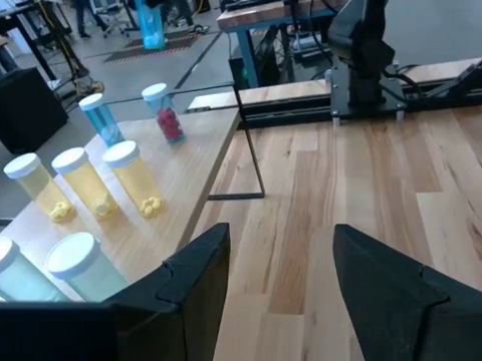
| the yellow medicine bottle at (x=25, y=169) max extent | 6.8 cm. |
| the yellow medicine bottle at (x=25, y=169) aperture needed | 2.5 cm. |
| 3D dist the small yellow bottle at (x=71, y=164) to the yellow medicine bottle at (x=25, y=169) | 5.1 cm. |
